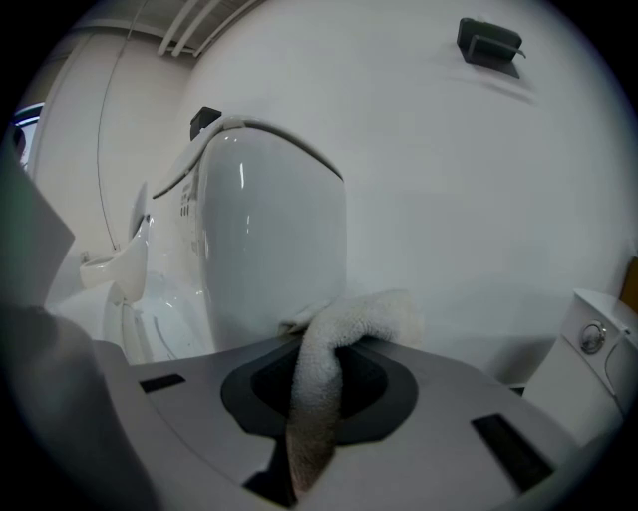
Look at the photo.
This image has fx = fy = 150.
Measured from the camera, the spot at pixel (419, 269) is 326 millimetres away.
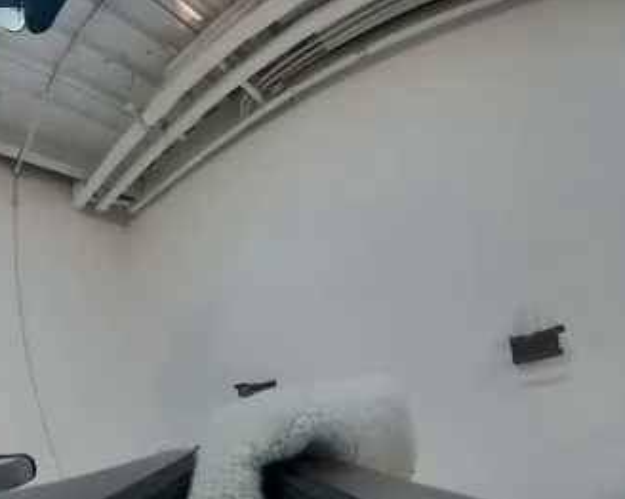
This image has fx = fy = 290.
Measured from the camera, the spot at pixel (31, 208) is 1576 millimetres away.
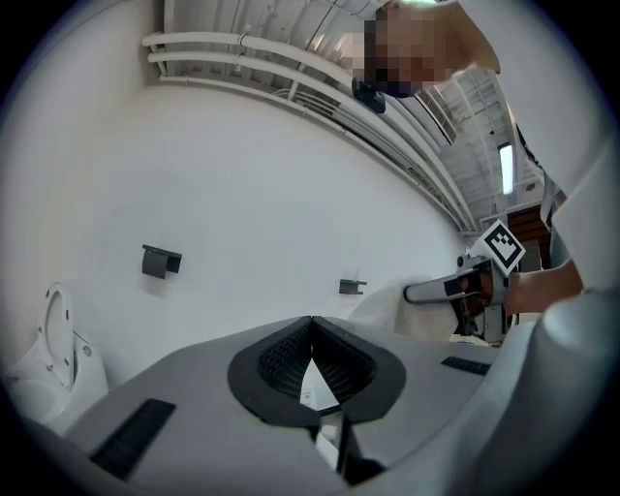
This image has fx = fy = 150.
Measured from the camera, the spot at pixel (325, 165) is 1248 millimetres away.
